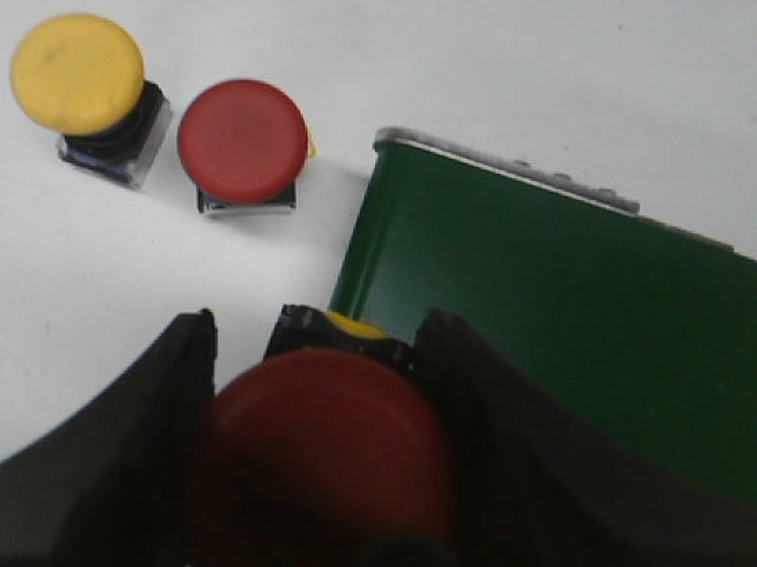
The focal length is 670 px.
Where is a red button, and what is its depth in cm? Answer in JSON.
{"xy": [243, 140], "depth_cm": 19.9}
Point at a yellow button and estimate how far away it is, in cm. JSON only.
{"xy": [77, 64], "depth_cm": 20.2}
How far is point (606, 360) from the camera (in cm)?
20.0
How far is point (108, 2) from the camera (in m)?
0.288
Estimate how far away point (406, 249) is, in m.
0.202
